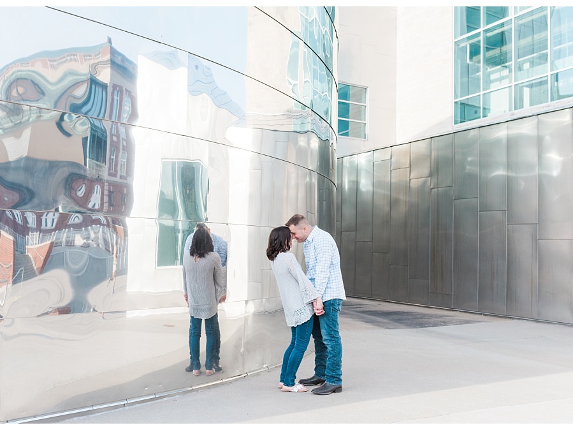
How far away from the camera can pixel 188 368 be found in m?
5.85

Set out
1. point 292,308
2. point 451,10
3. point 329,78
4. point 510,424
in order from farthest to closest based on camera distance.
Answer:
point 451,10 > point 329,78 > point 292,308 > point 510,424

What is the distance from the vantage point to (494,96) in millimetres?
17762

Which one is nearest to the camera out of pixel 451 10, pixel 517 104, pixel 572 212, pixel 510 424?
pixel 510 424

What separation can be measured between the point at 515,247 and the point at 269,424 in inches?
382

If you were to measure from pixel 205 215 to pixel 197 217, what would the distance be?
0.10 meters

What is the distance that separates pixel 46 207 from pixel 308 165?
3897 millimetres

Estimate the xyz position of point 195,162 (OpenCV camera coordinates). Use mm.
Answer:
(-923, -537, 5895)

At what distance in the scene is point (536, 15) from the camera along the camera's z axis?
16.7 m

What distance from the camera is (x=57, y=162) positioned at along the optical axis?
482 centimetres

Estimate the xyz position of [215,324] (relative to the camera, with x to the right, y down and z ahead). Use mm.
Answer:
(-744, 1150, 6071)

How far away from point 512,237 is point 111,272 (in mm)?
10247

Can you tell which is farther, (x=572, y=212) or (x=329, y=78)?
(x=572, y=212)

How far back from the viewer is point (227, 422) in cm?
485

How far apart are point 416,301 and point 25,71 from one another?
1257 cm

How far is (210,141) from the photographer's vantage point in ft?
19.8

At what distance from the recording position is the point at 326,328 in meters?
5.87

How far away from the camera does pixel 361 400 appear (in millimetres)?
5576

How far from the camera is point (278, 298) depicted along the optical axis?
716 cm

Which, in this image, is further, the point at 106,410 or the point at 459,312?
the point at 459,312

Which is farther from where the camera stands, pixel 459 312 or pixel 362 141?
pixel 362 141

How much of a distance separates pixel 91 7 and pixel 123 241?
2.06m

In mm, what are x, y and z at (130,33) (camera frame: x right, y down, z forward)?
(-1423, -1660, 5300)
